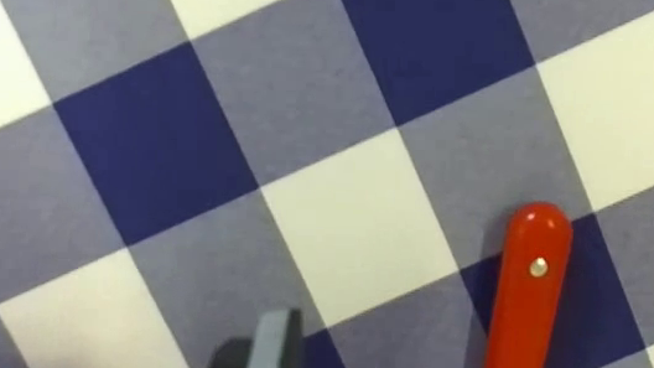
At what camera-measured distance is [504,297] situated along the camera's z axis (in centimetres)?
24.6

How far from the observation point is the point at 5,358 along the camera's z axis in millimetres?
262

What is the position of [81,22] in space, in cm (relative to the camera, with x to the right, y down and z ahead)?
(-6.4, -4.2, 24.6)

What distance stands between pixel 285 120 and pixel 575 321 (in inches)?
3.97

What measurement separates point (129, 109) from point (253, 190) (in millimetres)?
39

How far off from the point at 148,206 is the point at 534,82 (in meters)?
0.11

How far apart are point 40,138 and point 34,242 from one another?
0.03m

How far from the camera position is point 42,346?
0.857 ft

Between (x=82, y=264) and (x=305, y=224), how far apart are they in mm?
63

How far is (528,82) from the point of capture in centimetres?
24.7

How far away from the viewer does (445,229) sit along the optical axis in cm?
25.4

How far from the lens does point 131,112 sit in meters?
0.25

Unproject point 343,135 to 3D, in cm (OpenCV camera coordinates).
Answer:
(0.5, -1.3, 25.0)

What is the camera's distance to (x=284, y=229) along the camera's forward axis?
25.5 centimetres

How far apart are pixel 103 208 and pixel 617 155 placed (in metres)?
0.14

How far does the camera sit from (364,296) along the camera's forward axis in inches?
10.14

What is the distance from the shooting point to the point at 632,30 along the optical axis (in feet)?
0.80

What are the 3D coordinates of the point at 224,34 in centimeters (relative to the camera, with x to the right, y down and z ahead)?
(-2.7, -4.0, 24.6)
